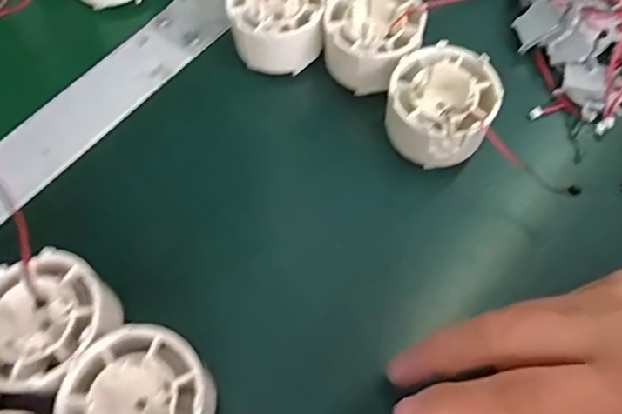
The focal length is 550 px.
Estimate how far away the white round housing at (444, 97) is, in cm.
27.6
